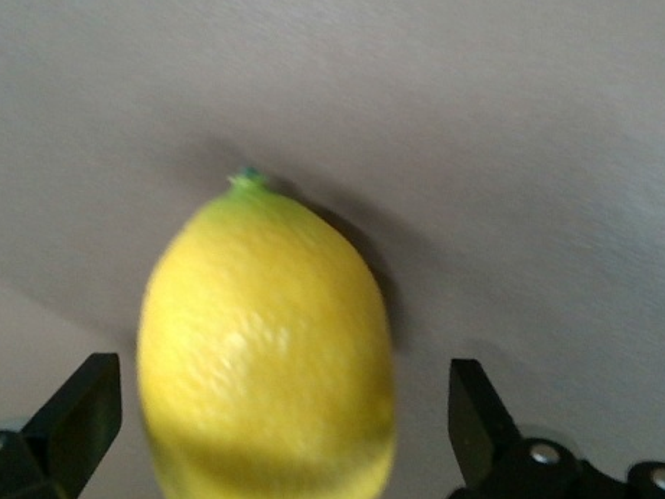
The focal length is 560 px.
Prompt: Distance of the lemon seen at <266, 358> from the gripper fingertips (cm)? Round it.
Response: around 5 cm

